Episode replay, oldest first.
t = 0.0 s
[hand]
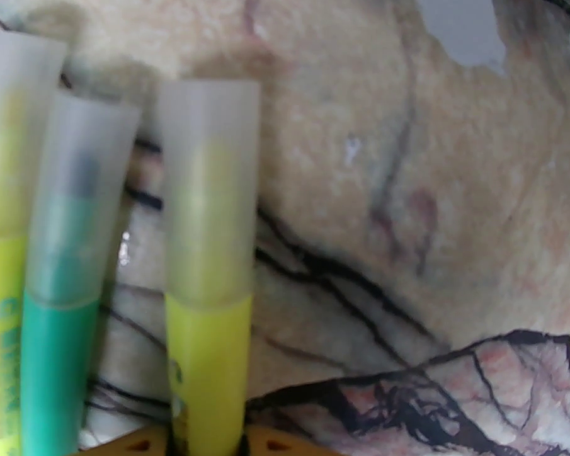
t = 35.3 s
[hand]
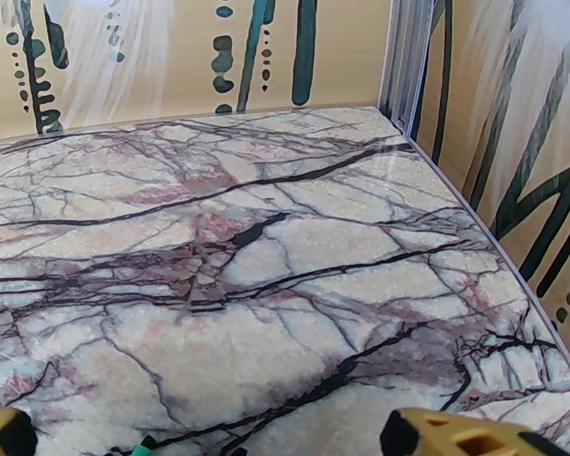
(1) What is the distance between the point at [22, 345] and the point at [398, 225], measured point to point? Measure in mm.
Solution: The point at [22, 345] and the point at [398, 225] sit about 261 millimetres from each other.
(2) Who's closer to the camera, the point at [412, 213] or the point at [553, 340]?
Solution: For the point at [412, 213] versus the point at [553, 340], closer to the camera is the point at [553, 340].
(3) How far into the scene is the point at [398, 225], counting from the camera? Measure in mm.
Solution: In camera coordinates, the point at [398, 225] has a depth of 304 millimetres.
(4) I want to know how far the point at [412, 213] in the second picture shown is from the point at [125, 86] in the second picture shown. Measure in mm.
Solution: Measured point to point, the point at [412, 213] in the second picture shown and the point at [125, 86] in the second picture shown are 304 millimetres apart.
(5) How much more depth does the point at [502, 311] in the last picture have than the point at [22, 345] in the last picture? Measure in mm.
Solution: The depth gap between the point at [22, 345] in the last picture and the farther point at [502, 311] in the last picture is 50 millimetres.
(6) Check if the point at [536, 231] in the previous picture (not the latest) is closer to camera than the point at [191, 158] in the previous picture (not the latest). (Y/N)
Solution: N
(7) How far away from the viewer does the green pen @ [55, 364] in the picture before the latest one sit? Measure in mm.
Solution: The image puts the green pen @ [55, 364] in the picture before the latest one at a depth of 69 millimetres.
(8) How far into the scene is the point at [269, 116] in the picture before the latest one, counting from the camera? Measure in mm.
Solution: From the lens, the point at [269, 116] in the picture before the latest one is about 70 millimetres away.
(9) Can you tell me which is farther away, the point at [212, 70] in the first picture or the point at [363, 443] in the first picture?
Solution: Of the point at [212, 70] in the first picture and the point at [363, 443] in the first picture, the one with the larger depth is the point at [363, 443] in the first picture.
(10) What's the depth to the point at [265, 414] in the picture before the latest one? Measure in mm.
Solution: The distance between the lens and the point at [265, 414] in the picture before the latest one is 92 millimetres.
